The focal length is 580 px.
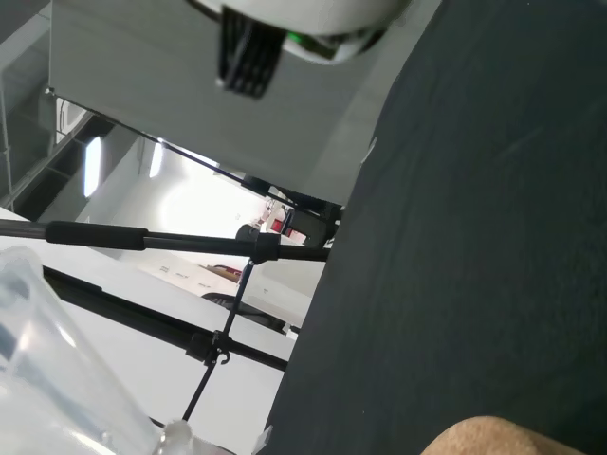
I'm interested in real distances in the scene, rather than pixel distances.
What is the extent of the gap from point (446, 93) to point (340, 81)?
4.145 ft

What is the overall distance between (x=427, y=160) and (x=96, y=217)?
19.170 ft

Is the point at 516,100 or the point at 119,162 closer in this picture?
the point at 516,100

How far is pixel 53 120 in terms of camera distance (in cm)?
569.9

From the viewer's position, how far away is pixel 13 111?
5077 mm

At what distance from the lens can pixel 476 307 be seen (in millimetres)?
231

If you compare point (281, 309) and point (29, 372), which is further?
point (281, 309)

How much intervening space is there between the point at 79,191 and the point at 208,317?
404.5cm

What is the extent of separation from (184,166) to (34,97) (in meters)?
1.50

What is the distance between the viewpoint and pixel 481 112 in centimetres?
35.3

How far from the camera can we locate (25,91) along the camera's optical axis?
5102 millimetres

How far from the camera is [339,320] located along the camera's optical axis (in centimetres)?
46.2

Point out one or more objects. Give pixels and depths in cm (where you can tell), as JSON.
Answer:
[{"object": "blurred clear vessel", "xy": [57, 371]}, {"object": "cloth", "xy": [493, 190], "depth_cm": 27.4}]

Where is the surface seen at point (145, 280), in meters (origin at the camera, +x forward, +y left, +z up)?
(2.403, 0.664, -0.214)

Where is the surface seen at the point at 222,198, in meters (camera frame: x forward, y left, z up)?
(5.988, 0.867, 0.311)

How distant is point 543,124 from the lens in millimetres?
253

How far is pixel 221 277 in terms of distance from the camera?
618.6cm

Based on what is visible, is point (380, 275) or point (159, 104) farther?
point (159, 104)
